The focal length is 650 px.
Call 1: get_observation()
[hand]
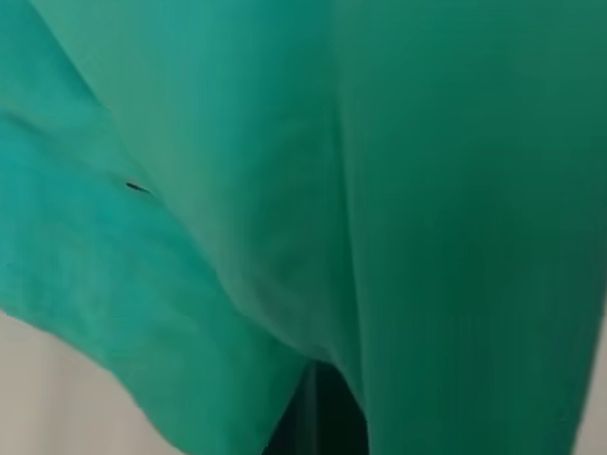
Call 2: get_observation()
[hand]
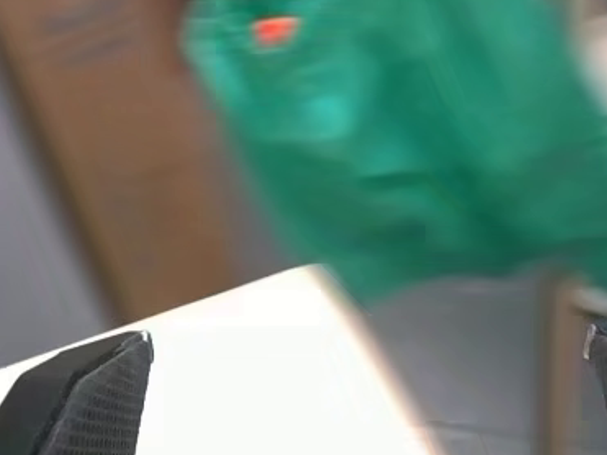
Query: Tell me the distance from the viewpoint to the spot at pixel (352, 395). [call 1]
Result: 7.4cm
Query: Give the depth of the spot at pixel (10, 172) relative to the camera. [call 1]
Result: 16.1cm
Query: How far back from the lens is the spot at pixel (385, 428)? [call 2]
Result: 34.3cm
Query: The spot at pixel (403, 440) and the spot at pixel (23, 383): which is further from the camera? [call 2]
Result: The spot at pixel (403, 440)
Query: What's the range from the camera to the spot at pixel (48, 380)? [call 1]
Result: 17.4cm
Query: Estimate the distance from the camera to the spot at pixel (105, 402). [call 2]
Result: 8.4cm
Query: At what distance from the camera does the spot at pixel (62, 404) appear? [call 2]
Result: 7.4cm
